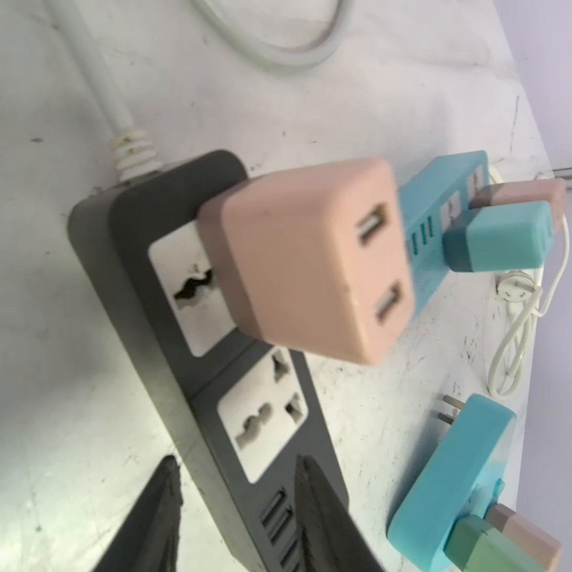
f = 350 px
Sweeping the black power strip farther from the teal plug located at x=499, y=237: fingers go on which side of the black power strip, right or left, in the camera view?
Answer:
right
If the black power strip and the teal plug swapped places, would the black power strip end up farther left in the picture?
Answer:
no
